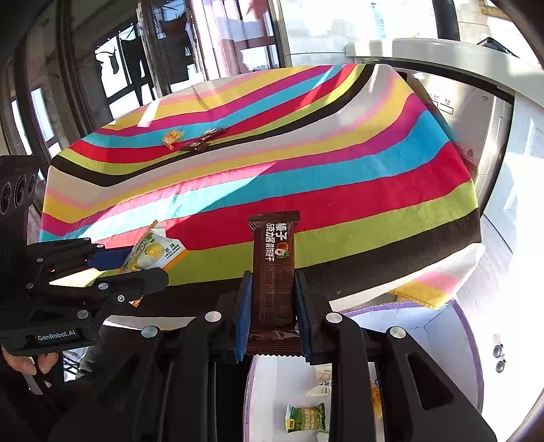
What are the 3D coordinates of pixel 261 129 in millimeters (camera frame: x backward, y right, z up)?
(-486, -29, 243)

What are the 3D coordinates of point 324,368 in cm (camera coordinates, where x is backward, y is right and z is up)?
(-28.2, 8.6, -23.8)

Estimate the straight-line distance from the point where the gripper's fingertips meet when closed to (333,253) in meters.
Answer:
0.079

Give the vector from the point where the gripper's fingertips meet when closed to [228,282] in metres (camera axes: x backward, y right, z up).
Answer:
(-0.050, -0.040, -0.014)

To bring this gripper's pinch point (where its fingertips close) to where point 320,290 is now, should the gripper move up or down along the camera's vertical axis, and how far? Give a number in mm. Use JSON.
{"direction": "down", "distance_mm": 20}

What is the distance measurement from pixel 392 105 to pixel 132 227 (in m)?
0.497

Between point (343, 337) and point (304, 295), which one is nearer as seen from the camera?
point (343, 337)

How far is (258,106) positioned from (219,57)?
547 millimetres

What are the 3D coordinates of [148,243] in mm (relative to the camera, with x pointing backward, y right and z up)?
(-128, -87, -12)

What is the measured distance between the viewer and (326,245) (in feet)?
0.632

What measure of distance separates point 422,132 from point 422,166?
0.208ft

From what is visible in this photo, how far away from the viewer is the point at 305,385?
266 millimetres

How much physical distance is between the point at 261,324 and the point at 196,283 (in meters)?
0.102

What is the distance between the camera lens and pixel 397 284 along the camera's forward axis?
183 millimetres

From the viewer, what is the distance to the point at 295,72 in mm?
516

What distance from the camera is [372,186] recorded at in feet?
0.821

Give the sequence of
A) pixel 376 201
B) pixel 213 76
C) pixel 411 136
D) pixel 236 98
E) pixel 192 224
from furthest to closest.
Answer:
pixel 213 76, pixel 236 98, pixel 411 136, pixel 192 224, pixel 376 201

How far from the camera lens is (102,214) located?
33.2cm

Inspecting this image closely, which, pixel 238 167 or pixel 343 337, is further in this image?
pixel 238 167

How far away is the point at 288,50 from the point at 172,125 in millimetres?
497

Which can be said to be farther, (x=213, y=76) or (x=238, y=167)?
(x=213, y=76)

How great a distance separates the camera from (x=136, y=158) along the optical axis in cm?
50.4

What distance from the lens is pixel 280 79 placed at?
0.527 metres

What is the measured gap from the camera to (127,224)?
0.282 metres

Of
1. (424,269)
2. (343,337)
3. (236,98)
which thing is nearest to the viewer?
(343,337)

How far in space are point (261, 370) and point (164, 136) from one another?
65.2cm

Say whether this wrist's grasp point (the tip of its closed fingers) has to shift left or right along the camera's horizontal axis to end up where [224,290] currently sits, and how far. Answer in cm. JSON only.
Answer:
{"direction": "left", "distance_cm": 4.4}
